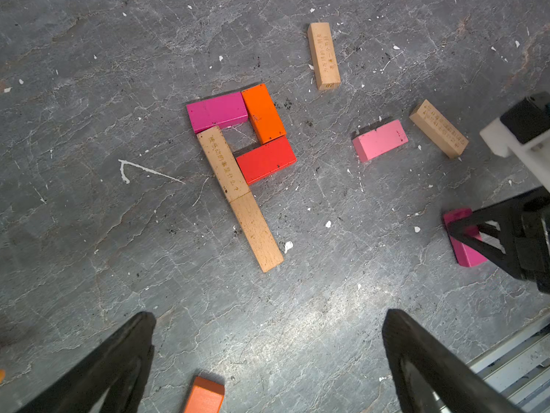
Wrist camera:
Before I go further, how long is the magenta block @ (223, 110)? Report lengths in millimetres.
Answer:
59 millimetres
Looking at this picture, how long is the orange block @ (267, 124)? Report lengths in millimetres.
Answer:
59 millimetres
